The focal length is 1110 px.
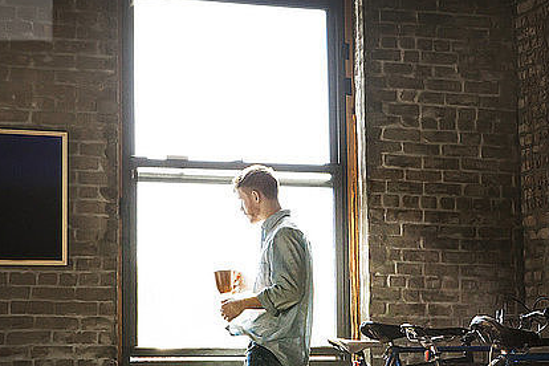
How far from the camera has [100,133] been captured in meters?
6.23

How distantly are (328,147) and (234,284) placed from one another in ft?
4.94

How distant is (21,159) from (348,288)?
206cm

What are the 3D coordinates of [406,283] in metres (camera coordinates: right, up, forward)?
(0.78, -0.59, 6.60)

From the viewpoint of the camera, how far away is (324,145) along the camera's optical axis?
6.76 metres

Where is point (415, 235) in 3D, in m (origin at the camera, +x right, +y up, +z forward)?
(0.84, -0.31, 6.66)

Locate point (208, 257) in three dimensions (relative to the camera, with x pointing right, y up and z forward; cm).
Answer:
(-38, -44, 645)

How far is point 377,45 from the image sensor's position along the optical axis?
678 cm

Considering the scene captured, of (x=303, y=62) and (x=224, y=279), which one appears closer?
(x=224, y=279)

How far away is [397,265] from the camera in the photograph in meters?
6.60

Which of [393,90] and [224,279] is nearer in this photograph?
[224,279]

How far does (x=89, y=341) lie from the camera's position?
19.8 feet

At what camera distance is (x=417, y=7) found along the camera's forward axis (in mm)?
6910

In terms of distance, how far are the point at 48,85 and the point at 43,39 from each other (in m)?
0.27

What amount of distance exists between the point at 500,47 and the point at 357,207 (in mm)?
1400

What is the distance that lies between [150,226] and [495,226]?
2109 millimetres

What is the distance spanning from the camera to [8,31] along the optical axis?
618 centimetres

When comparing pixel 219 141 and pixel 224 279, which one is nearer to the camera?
pixel 224 279

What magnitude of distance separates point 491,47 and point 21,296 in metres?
3.27

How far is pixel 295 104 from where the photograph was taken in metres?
6.74

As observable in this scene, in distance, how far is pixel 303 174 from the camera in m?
6.68
